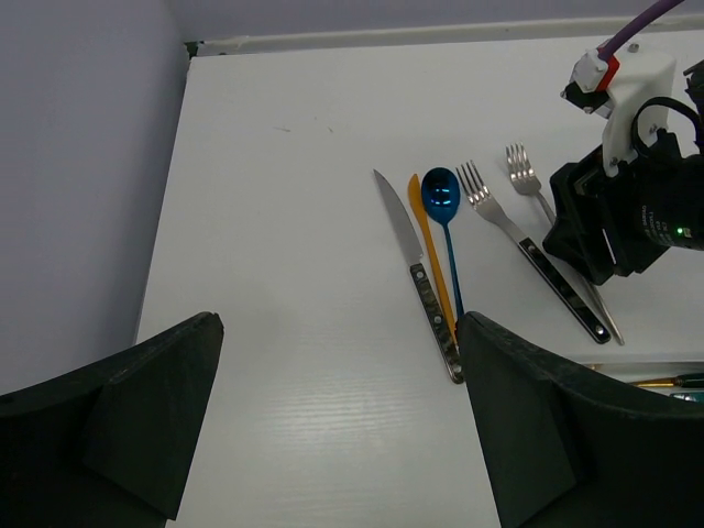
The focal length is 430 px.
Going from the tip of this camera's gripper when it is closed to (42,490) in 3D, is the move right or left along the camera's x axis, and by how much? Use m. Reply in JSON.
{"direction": "left", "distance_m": 0.043}

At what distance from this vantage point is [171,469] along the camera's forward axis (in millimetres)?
110

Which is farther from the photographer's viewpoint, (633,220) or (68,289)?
(68,289)

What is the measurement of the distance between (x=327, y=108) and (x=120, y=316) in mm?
321

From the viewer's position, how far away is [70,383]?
0.279 ft

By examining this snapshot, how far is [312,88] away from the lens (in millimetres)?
522

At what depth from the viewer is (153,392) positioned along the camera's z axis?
0.10 meters

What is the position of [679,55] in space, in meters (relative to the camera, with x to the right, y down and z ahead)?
(0.391, -0.259, 0.515)

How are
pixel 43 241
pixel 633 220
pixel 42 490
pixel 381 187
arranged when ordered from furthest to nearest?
1. pixel 381 187
2. pixel 43 241
3. pixel 633 220
4. pixel 42 490

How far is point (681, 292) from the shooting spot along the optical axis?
0.39 meters

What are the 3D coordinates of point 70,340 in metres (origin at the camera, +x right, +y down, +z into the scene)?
(-0.240, 0.059, 0.360)

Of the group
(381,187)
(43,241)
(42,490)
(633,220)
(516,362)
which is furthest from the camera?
(381,187)

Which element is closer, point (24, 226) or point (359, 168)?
point (24, 226)

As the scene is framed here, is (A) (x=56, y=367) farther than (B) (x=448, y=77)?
No

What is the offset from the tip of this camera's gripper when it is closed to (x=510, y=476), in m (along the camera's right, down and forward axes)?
(0.043, 0.033, -0.047)

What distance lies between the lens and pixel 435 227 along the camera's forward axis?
17.01 inches

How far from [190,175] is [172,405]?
1.351 ft

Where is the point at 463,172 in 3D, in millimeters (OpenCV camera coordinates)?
(115, -104, 457)

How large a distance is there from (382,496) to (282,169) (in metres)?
0.33

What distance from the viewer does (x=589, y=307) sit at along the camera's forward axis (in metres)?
0.38

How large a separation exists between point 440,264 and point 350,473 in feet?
0.66

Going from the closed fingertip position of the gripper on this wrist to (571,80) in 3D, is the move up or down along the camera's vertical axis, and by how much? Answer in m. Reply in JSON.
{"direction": "up", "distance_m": 0.141}

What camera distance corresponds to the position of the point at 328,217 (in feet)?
1.46

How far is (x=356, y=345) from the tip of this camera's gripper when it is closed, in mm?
242

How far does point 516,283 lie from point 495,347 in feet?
1.03

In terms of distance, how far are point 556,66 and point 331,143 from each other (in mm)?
291

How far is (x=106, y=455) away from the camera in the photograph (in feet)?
0.27
